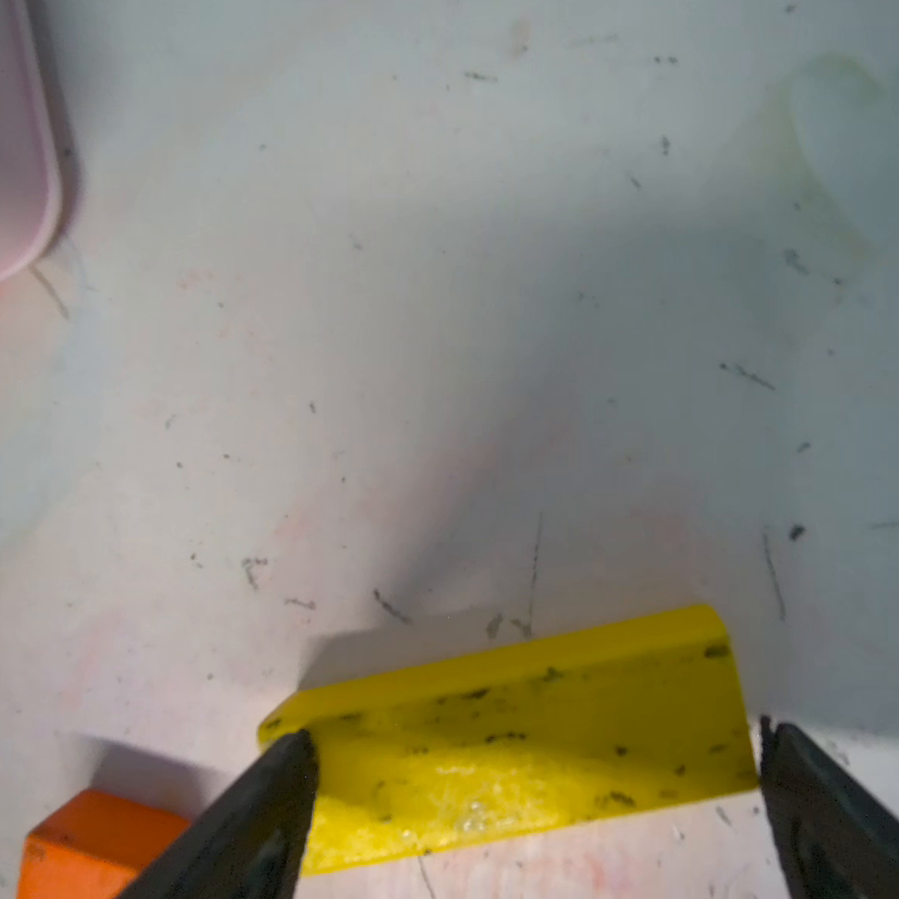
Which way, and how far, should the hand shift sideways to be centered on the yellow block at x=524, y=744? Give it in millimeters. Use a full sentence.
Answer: Centering the tool tip on the yellow block at x=524, y=744 calls for a sideways translation of 1 mm to the left.
